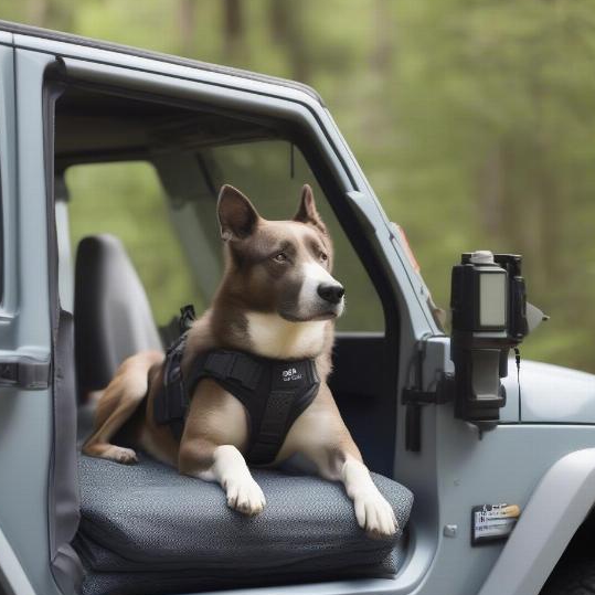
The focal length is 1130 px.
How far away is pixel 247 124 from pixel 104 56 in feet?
2.44

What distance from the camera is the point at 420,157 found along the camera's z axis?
12.5 metres

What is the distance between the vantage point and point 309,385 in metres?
3.23

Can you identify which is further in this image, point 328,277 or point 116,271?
point 116,271

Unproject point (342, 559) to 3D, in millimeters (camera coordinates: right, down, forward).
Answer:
(122, 705, 3053)

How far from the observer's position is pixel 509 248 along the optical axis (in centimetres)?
1306

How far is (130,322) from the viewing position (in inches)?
181

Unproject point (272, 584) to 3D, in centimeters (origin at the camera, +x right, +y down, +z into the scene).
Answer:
(-7, 76, 302)

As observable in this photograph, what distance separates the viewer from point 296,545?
2.93 m

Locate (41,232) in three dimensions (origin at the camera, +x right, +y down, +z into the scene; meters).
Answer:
(-0.60, -0.15, 2.66)

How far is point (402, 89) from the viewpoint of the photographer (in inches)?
497

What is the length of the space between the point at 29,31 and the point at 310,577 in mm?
1588

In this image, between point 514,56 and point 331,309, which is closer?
point 331,309

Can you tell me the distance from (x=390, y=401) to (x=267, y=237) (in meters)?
0.64

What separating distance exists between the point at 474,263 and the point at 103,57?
1.12 metres

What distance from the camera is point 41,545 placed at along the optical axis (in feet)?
8.51

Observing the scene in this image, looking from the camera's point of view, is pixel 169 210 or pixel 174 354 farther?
pixel 169 210

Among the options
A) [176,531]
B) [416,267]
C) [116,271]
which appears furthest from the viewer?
[116,271]

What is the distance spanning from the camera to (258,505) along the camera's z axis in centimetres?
288

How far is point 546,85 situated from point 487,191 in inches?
52.2

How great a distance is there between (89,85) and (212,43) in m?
9.97

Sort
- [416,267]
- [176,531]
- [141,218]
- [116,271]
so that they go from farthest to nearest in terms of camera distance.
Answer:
[141,218]
[116,271]
[416,267]
[176,531]

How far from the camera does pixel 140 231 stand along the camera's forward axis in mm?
11273
